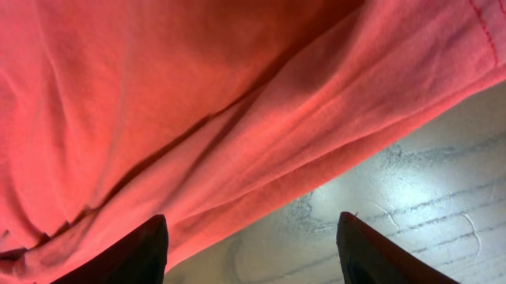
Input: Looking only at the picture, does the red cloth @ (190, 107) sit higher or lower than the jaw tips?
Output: higher
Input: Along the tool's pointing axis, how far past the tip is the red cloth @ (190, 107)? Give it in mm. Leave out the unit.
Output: 93
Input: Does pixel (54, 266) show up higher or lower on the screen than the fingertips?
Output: lower
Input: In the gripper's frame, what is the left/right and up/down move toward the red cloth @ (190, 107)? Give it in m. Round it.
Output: left by 0.04 and up by 0.02
